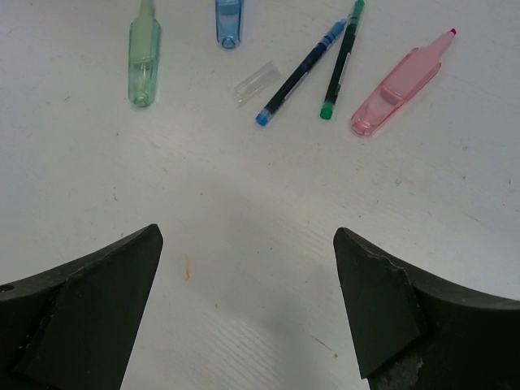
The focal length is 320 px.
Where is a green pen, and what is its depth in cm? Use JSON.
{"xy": [145, 28], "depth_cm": 28.4}
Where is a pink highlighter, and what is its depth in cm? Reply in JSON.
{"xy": [416, 69], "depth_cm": 24.3}
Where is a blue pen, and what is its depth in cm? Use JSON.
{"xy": [302, 71], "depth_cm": 26.1}
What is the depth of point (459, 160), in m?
0.235
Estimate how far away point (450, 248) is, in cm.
22.2
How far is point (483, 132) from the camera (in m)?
0.237
